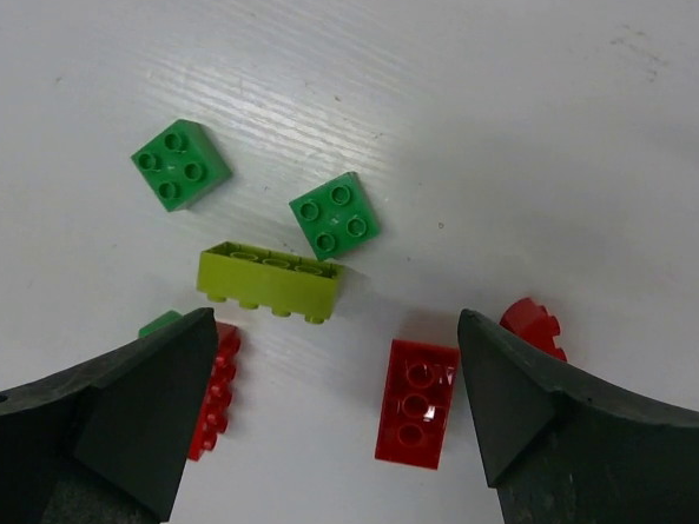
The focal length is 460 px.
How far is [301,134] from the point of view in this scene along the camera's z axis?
22.3 cm

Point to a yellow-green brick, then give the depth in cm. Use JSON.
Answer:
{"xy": [271, 280], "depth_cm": 20.8}

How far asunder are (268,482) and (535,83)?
0.825 feet

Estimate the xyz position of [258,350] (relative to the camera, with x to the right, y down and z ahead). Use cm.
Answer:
(-4.9, 4.7, 24.8)

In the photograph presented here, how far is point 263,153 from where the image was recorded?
0.745ft

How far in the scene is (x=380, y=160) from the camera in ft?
0.727

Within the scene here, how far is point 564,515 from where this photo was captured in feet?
0.249

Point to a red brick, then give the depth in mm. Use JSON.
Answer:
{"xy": [417, 403], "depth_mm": 223}

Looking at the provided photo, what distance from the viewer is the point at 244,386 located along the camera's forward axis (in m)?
0.253

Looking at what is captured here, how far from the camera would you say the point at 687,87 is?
7.90 inches

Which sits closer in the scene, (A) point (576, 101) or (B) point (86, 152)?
(A) point (576, 101)

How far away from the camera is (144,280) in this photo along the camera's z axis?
248 mm

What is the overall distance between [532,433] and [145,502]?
0.084m

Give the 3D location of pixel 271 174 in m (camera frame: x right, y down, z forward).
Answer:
(-0.038, -0.043, 0.229)

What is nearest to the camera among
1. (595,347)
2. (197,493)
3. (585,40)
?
(585,40)

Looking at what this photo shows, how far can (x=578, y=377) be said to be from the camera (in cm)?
9.0

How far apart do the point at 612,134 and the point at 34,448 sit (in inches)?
9.18

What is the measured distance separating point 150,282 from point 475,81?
0.631 ft

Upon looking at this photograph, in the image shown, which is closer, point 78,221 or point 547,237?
point 547,237
